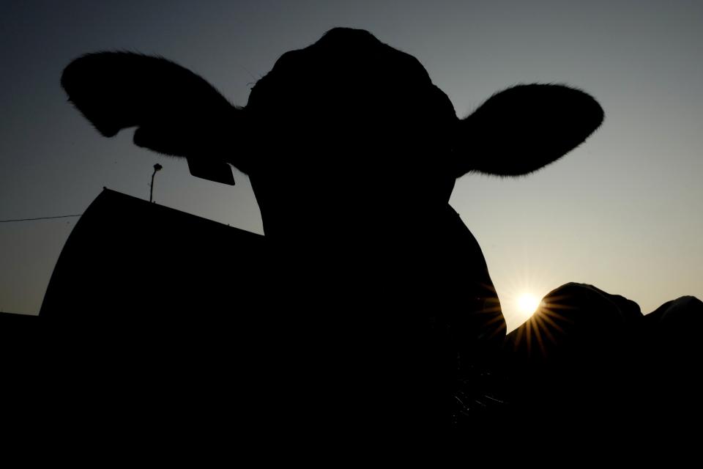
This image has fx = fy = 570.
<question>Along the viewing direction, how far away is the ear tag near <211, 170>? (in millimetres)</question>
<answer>The camera is 655 mm from the ear tag near <211, 170>.</answer>
